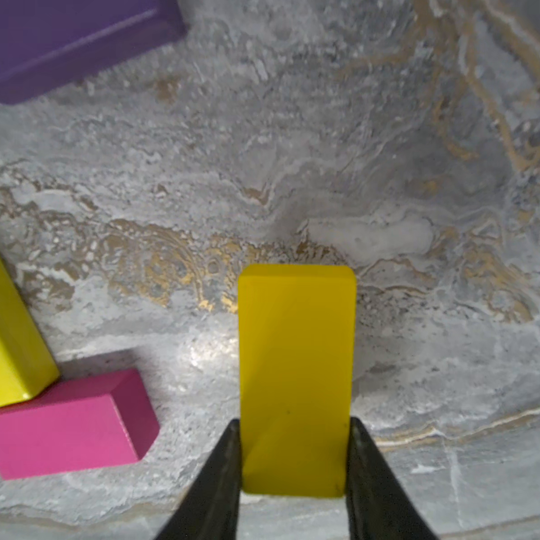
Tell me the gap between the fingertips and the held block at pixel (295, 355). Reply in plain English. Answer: Straight-line range from the fingertips to the held block at pixel (295, 355): 3.2 cm.
